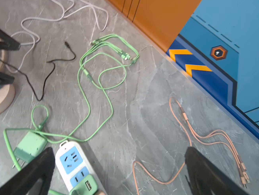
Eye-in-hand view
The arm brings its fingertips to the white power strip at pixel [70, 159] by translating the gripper 3.9 in to the left, 6.4 in down and 4.1 in forward.
